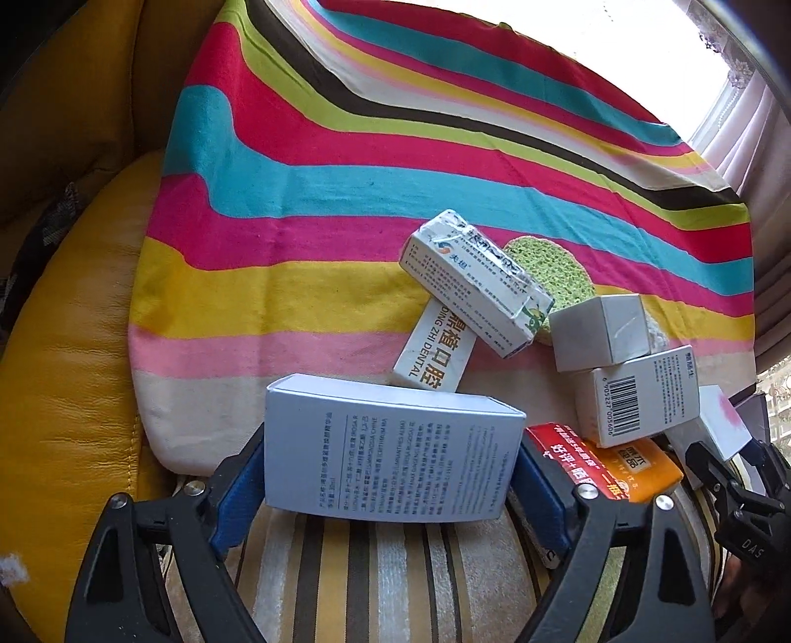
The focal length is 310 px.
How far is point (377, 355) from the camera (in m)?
0.15
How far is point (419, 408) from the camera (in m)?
0.09
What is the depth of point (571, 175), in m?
0.28
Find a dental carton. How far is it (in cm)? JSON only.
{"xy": [435, 356], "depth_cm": 13.8}
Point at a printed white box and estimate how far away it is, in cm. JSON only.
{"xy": [391, 460], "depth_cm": 8.6}
